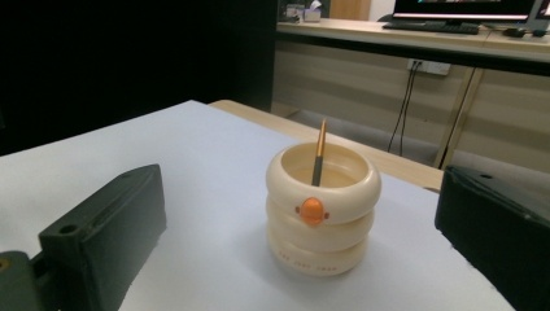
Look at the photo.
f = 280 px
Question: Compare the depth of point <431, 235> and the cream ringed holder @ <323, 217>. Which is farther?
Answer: point <431, 235>

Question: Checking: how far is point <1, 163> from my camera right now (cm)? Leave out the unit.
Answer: 42.5

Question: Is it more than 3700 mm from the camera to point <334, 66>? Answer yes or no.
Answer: No.

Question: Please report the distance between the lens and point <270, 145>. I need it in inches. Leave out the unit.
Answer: 19.1

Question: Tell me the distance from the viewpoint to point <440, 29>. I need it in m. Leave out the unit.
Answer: 1.427

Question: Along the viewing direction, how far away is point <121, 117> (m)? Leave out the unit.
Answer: 1.160

